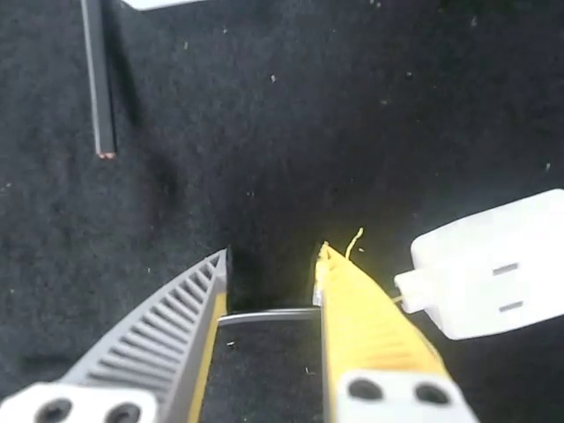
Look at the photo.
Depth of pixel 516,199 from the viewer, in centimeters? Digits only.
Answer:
12.5
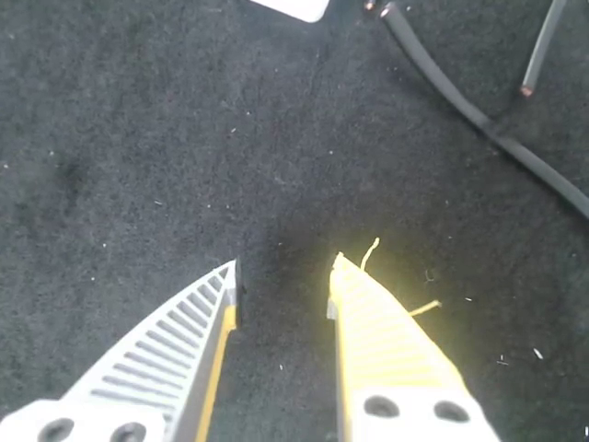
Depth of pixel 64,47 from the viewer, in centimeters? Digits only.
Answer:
13.1
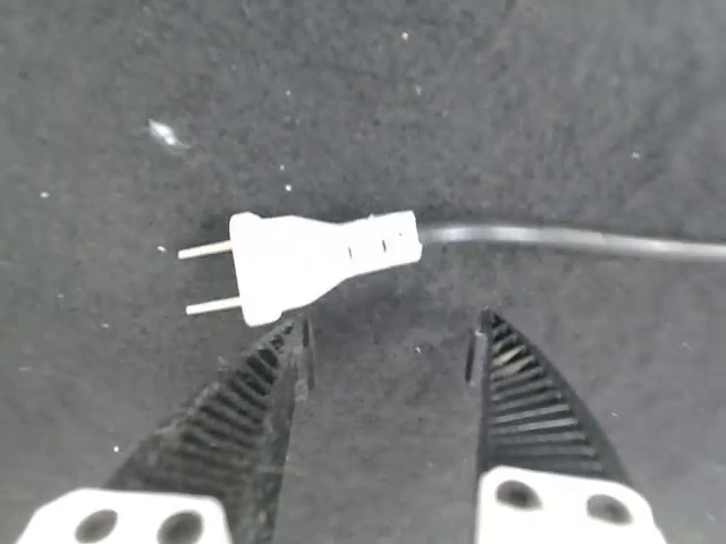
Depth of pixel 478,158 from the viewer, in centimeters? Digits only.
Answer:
11.9
